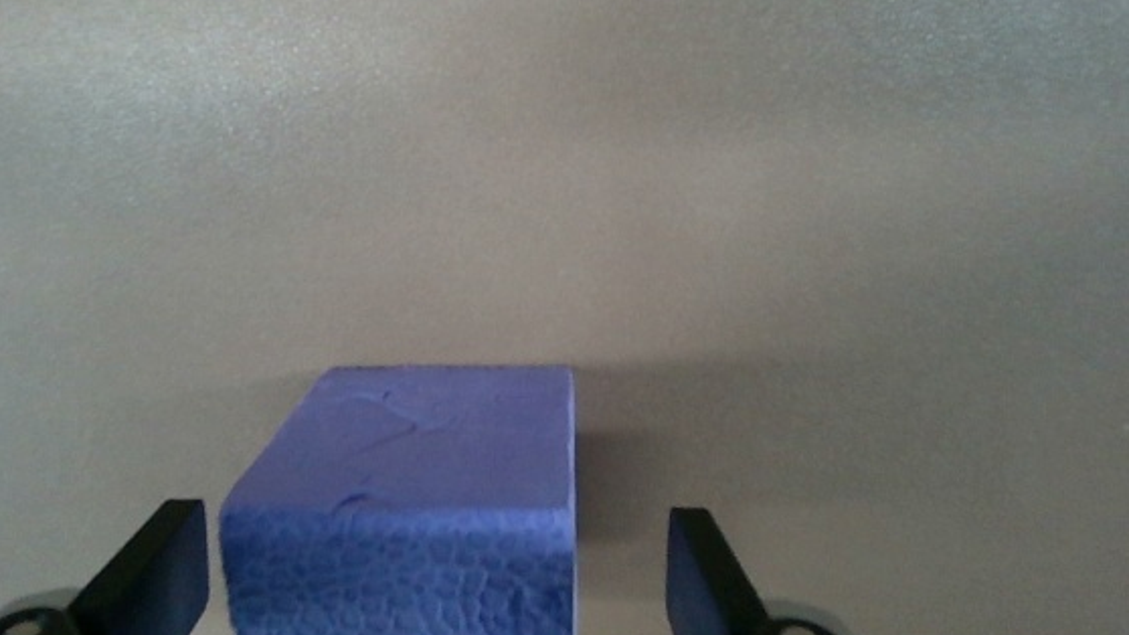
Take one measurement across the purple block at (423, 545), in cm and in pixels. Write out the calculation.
True span ≈ 5.6 cm
Edges: (223, 547), (573, 544)
Apparent span = sqrt((573 - 223)^2 + (547 - 544)^2) = 350 px
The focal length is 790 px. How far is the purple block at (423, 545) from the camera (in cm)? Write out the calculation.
Distance from the camera = focal length * true span / apparent span = 790 * 5.6 / 350 = 12.6 cm
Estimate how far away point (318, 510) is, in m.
0.12
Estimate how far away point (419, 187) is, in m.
0.17
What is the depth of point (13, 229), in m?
0.18
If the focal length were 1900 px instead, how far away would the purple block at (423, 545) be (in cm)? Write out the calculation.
Distance from the camera = focal length * true span / apparent span = 1900 * 5.6 / 350 = 30.4 cm
